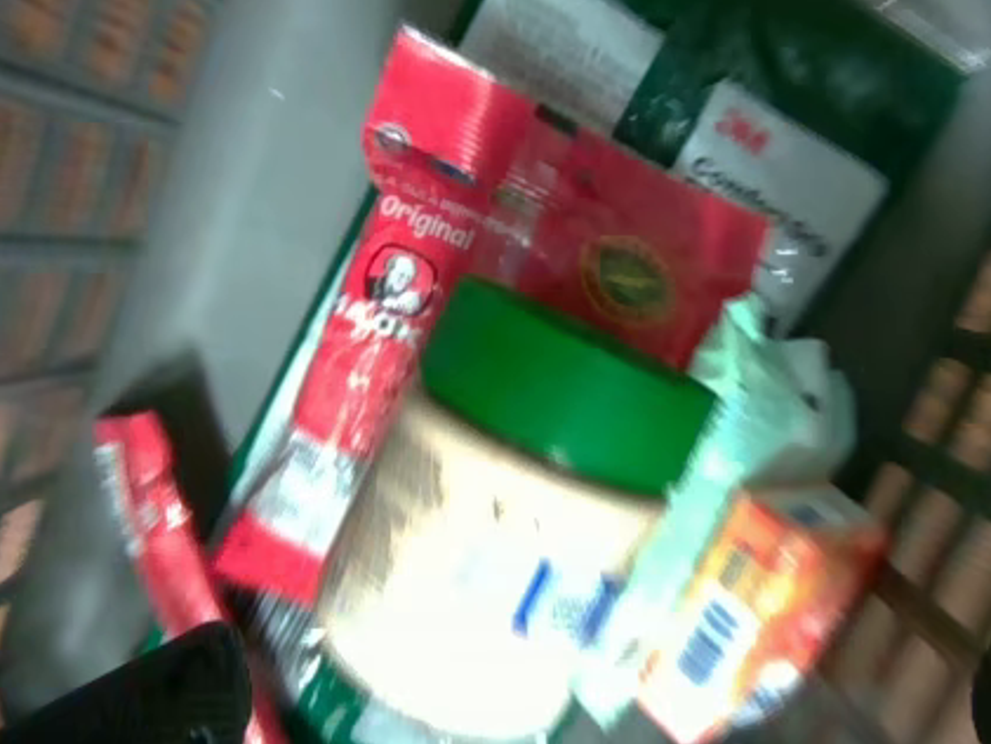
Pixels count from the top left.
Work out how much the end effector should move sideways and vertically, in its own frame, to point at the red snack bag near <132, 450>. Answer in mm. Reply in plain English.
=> In the gripper frame, pointing the fingers straight at the red snack bag near <132, 450> calls for a shift of 138 mm to the left and 40 mm down.
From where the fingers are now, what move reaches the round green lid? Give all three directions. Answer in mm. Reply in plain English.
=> I'd say 5 mm to the left, 1 mm up and 73 mm forward.
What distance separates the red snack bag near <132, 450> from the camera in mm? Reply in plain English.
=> About 223 mm from the camera.
